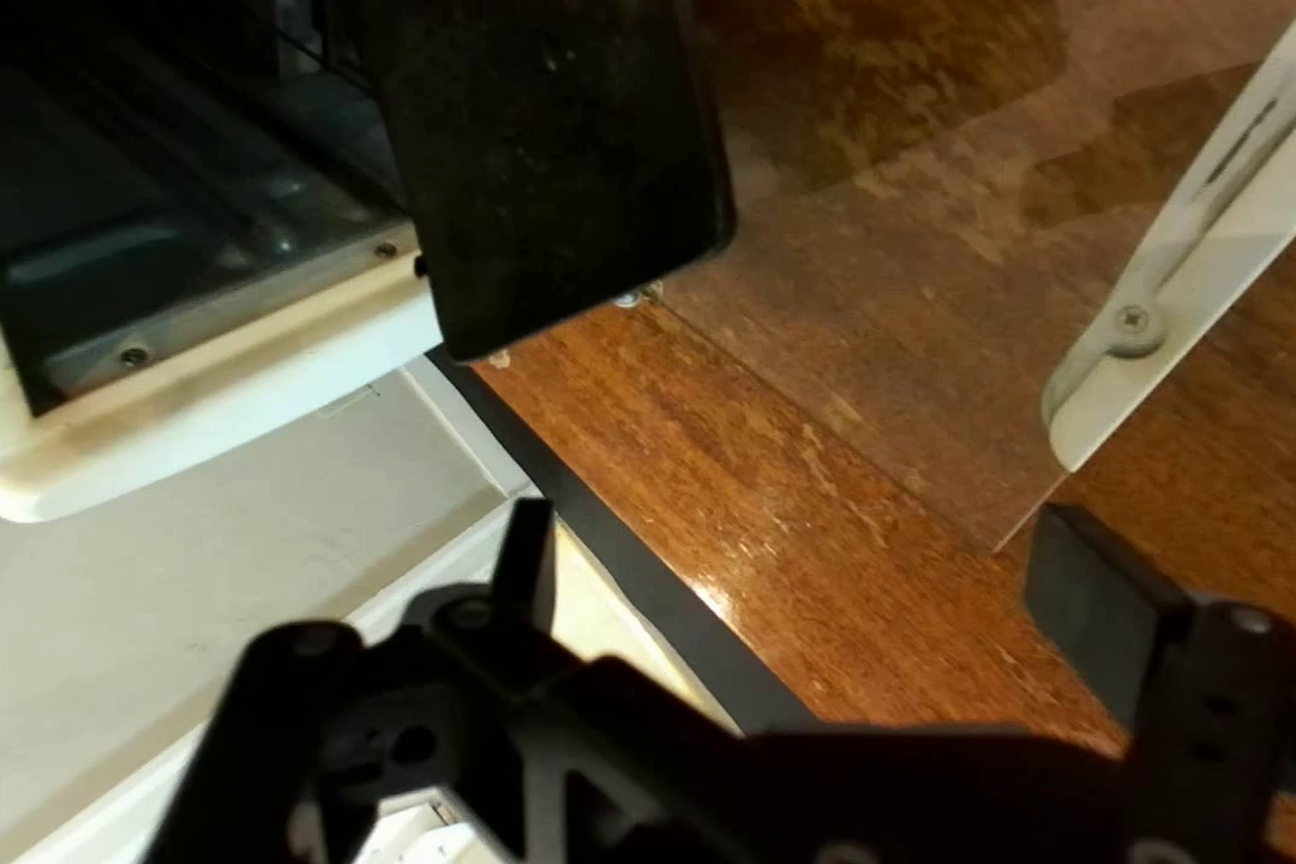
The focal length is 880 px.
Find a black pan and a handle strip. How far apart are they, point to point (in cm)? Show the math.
Black pan: pixel (555, 181), depth ≈ 18.0 cm
Handle strip: pixel (1205, 252), depth ≈ 17.0 cm
Difference across the image ≈ 12.7 cm
Depth difference = 18.0 - 17.0 = 1.0 cm
Total distance = √(difference across the image² + depth difference²) = √(12.7² + 1.0²) = 12.7 cm
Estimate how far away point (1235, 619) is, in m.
0.12
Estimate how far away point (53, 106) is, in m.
0.26
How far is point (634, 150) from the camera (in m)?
0.16
